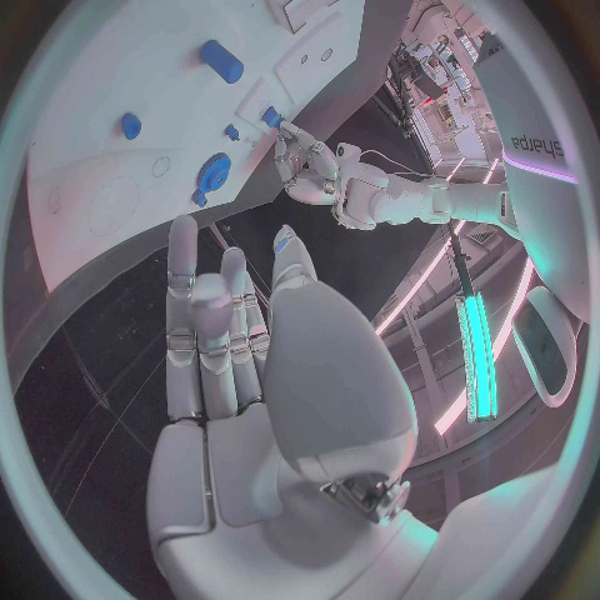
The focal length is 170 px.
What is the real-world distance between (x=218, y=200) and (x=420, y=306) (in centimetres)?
328.2

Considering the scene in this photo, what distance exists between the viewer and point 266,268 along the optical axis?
1.071 meters

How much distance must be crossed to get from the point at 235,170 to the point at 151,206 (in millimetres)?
182

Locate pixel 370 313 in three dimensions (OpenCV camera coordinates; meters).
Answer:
(0.654, 0.094, 1.360)

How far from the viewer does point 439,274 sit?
2.259 metres

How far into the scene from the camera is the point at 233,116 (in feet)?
0.540

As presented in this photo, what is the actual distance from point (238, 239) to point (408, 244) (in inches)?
53.28

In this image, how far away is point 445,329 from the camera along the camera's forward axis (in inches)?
82.60

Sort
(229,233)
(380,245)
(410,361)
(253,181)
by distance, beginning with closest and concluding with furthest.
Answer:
(253,181) → (229,233) → (380,245) → (410,361)

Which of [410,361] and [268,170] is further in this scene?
[410,361]

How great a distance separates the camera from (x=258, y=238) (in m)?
1.013

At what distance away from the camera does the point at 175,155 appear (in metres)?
0.139

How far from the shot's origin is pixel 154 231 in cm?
20.4

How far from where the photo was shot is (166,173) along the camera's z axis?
146 millimetres

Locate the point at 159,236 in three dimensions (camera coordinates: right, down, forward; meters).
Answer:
(-0.232, -0.086, 0.227)

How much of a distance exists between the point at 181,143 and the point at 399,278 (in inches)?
61.97

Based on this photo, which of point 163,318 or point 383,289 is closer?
point 163,318

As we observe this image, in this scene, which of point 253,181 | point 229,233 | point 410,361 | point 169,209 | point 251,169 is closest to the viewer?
point 169,209

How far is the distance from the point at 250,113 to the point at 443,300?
334.9 cm

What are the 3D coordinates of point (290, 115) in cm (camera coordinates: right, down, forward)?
(-0.8, -29.0, 25.6)

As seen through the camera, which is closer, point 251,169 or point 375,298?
point 251,169

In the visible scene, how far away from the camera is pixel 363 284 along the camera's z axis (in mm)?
1266

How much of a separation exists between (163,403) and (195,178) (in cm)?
70.2
